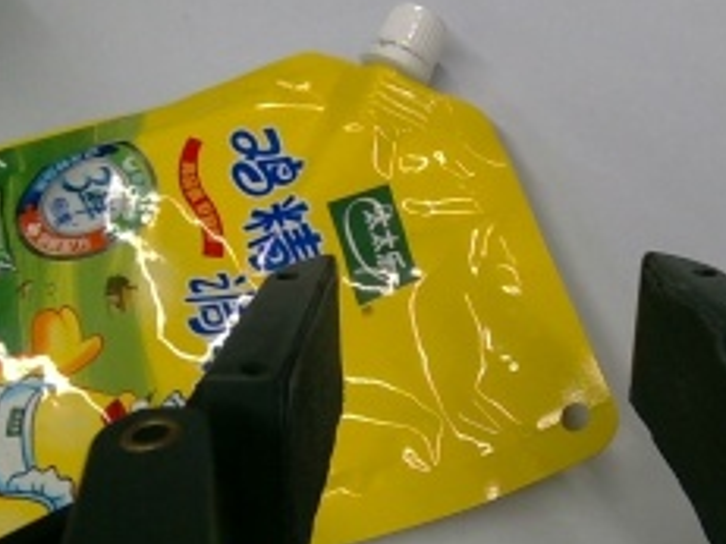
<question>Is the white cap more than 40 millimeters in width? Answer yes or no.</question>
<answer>no</answer>
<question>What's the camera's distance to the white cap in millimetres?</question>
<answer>203 millimeters from the camera.</answer>
